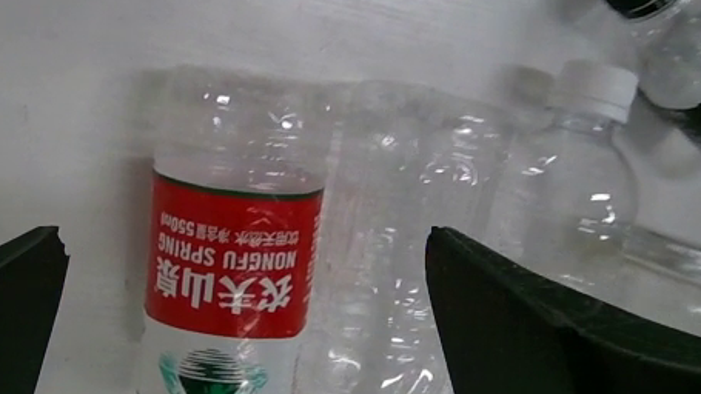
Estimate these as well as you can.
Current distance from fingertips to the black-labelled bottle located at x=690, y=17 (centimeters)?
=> 22.5 cm
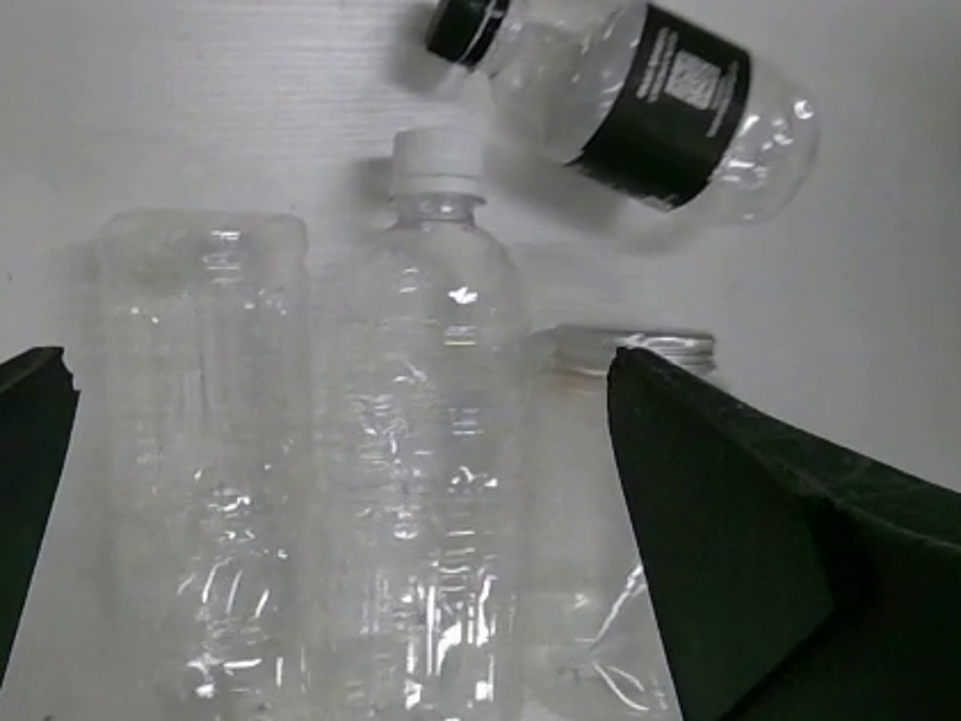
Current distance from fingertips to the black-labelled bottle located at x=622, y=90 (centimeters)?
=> 17.3 cm
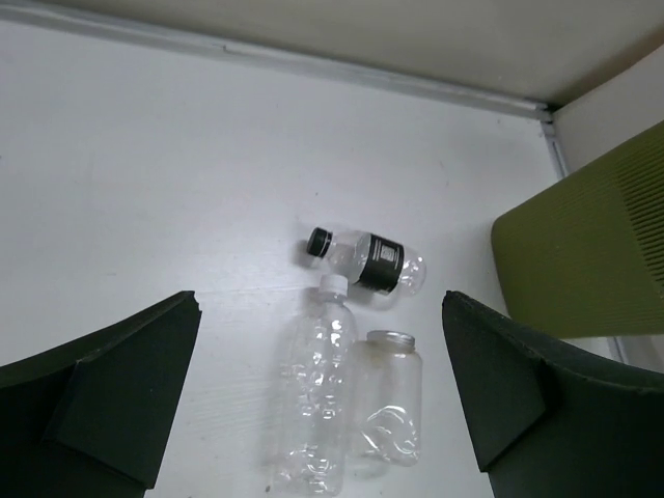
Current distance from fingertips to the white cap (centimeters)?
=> 28.2 cm
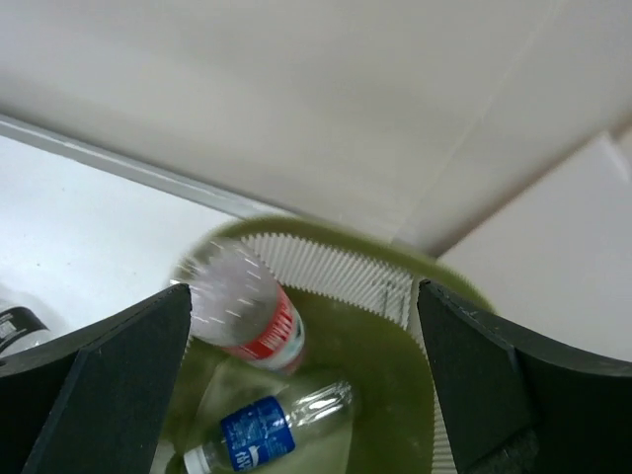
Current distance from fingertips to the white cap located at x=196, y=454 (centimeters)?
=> 36.4 cm
